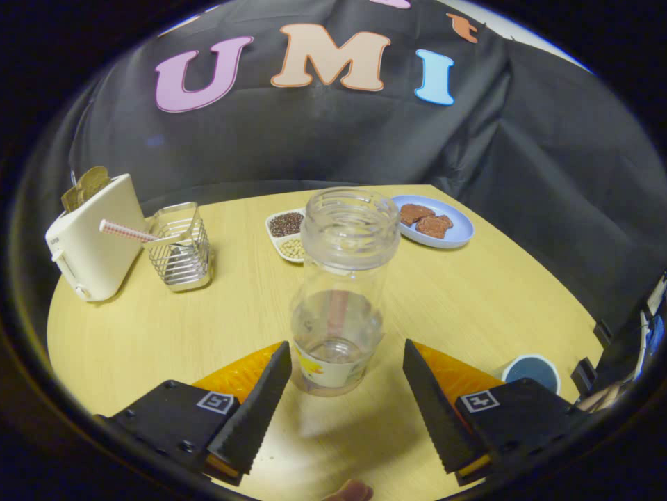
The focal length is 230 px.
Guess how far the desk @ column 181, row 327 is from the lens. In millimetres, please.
~224 mm

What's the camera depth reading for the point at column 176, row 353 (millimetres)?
~192 mm

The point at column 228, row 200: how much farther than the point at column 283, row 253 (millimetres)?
~294 mm

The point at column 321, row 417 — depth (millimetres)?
~152 mm

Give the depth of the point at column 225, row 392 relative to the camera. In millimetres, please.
~76 mm

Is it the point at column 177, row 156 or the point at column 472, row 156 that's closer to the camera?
The point at column 177, row 156

